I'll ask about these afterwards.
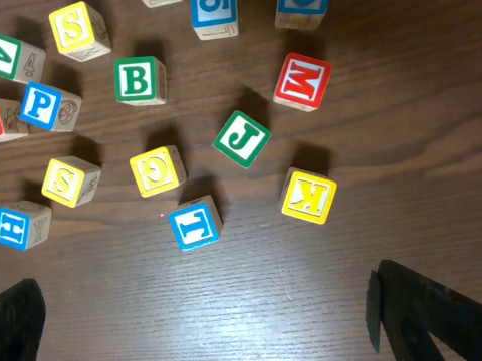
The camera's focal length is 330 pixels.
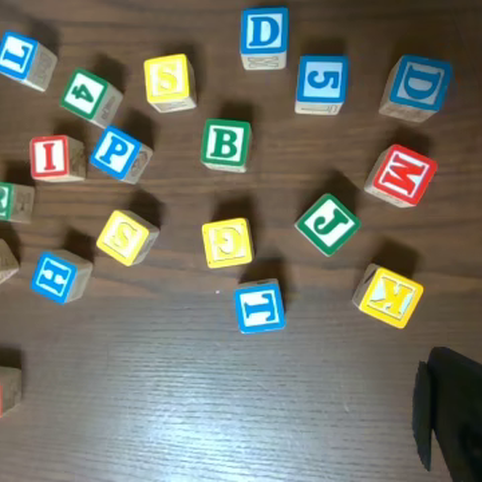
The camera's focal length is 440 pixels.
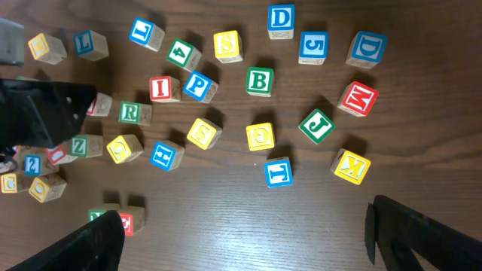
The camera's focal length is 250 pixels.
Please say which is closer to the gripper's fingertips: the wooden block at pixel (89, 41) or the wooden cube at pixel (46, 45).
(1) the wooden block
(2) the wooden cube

(1)

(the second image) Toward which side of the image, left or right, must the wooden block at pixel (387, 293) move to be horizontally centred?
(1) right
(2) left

(2)

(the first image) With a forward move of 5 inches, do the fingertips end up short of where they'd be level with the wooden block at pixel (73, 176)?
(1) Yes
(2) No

(1)

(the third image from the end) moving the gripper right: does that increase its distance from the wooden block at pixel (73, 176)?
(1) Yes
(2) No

(1)

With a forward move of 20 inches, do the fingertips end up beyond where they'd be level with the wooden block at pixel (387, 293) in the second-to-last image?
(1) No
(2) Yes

(2)

